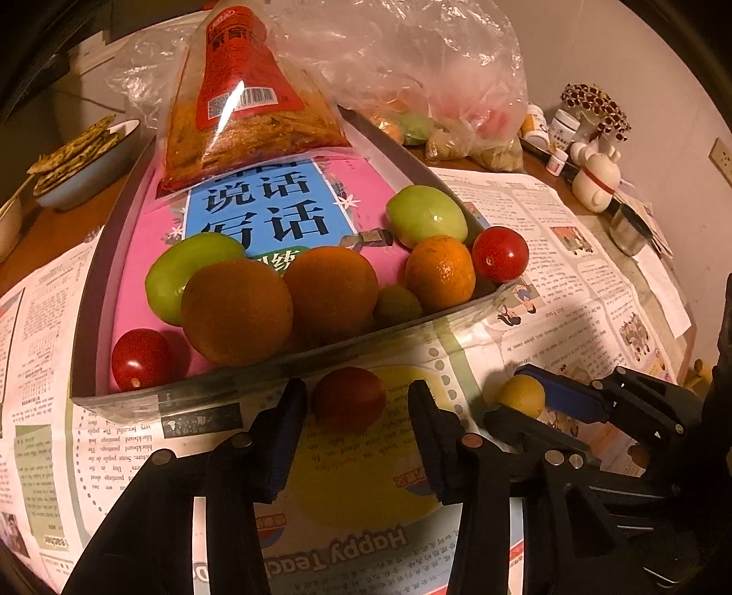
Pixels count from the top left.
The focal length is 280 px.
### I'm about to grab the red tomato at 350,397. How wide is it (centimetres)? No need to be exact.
About 3 cm across.

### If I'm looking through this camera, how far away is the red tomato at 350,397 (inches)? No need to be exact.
It's 4 in away.

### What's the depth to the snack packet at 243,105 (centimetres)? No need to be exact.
The camera is 17 cm from the snack packet at 243,105.

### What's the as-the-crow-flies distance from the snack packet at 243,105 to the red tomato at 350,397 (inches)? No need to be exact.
About 9 in apart.

